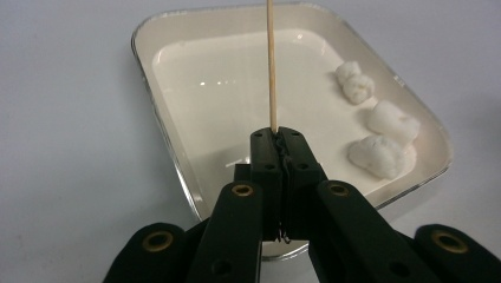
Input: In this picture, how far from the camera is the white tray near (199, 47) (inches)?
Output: Estimated at 6.7 in.
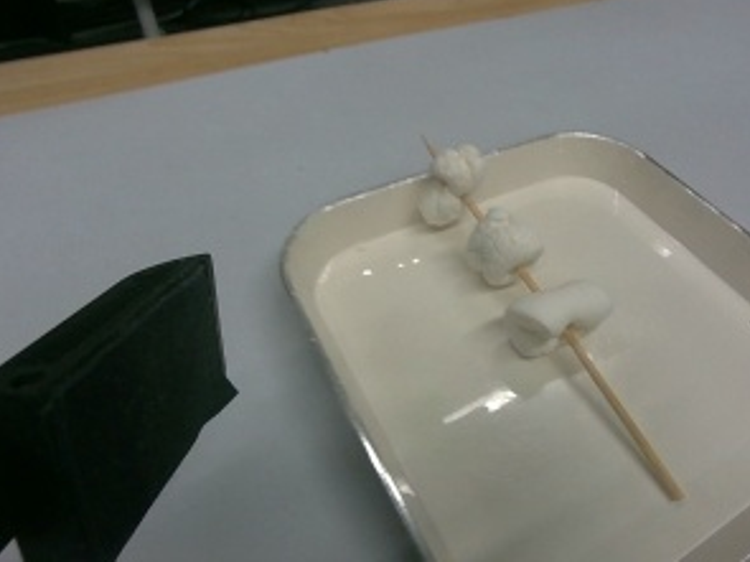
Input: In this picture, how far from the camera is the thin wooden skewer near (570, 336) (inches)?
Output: Estimated at 6.9 in.
